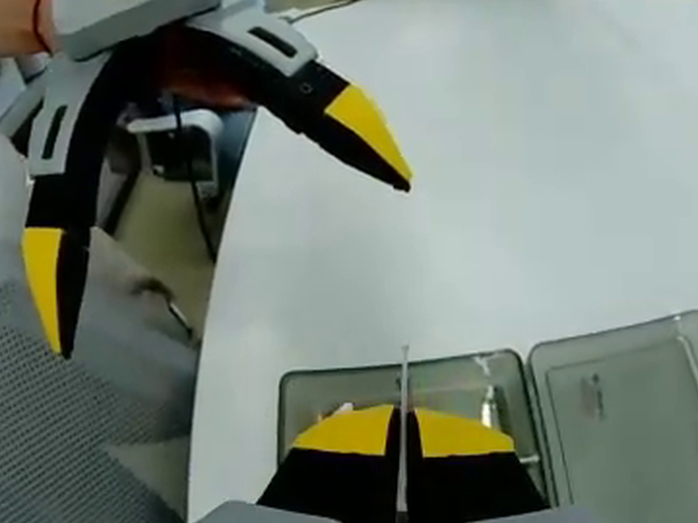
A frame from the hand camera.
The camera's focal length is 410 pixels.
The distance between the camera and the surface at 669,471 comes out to 14 centimetres.
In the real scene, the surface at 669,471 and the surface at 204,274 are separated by 134 centimetres, point to point.
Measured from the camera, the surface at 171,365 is 25 centimetres away.
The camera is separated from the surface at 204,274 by 132 centimetres.
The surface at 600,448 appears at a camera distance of 15 centimetres.
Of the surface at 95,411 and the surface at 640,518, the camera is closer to the surface at 640,518.
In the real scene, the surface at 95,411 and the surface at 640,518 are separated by 29 centimetres, point to point.
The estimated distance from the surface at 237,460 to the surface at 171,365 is 8 centimetres.
